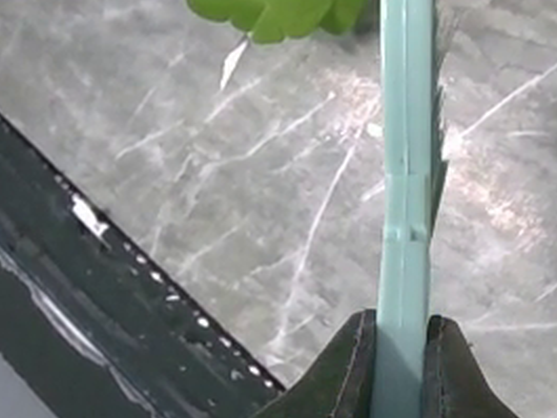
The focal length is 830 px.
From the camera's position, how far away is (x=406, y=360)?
0.402 ft

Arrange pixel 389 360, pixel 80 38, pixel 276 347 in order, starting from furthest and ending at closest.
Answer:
pixel 80 38 → pixel 276 347 → pixel 389 360

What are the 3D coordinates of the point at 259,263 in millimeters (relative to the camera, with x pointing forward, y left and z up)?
(420, 8, -27)

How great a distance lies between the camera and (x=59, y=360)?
0.501 metres

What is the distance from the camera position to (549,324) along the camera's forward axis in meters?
0.334

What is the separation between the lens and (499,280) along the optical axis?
13.64 inches

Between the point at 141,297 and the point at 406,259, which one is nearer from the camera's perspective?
the point at 406,259

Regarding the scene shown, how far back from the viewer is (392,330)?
0.128 meters

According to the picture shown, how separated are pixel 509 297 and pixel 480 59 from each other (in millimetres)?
102

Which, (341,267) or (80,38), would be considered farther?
(80,38)

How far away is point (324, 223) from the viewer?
39.6cm

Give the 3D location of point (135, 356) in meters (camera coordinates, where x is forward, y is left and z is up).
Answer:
(0.469, 0.076, -0.080)

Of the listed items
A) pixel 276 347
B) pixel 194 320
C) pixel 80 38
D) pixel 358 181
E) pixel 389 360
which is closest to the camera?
pixel 389 360

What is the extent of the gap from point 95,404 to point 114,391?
0.057ft

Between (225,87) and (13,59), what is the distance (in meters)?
0.154

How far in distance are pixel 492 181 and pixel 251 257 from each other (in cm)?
13.4

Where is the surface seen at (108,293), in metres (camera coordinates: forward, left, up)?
(0.479, 0.092, -0.047)

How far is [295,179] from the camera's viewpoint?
1.326 feet

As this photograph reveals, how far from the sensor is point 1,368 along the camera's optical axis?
532mm

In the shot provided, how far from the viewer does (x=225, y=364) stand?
435mm

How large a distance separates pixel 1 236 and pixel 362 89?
0.256 meters

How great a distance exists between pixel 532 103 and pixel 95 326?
0.277 m

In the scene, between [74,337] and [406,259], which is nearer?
[406,259]
